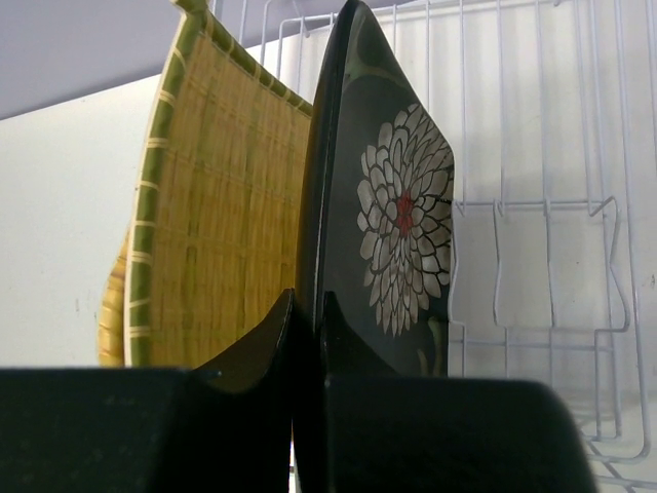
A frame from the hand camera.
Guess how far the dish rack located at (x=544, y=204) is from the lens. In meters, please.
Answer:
0.319 m.
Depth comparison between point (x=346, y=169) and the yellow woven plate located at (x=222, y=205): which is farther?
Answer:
The yellow woven plate located at (x=222, y=205).
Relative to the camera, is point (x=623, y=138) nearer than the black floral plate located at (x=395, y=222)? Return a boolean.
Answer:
False
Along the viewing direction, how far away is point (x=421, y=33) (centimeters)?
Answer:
37.2 cm.
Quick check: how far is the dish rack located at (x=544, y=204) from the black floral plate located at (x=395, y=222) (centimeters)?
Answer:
19.6 cm.
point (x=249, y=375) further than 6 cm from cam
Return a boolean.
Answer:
True
